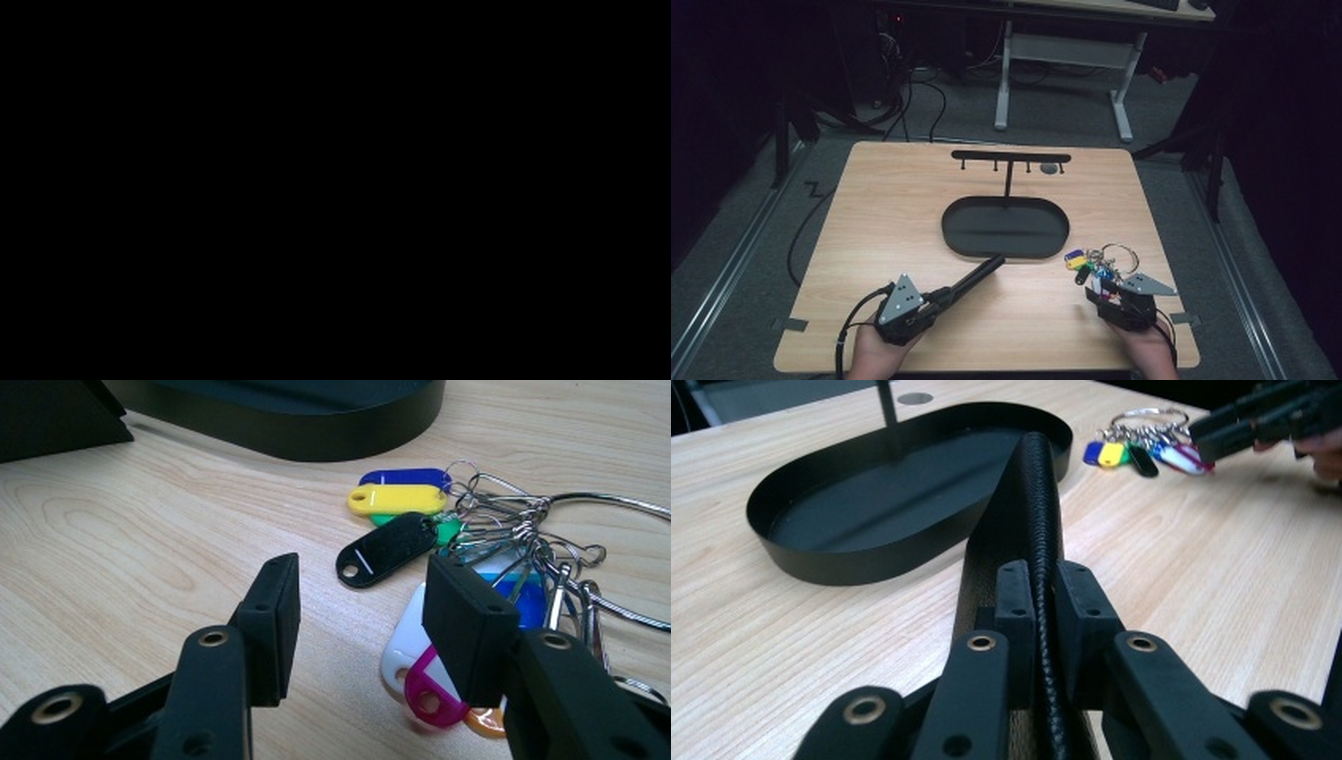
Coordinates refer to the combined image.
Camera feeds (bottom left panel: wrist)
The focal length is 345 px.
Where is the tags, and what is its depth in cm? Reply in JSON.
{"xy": [388, 549], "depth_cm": 14.7}
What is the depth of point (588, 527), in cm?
15.8
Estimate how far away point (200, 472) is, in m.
0.204
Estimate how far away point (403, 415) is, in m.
0.190
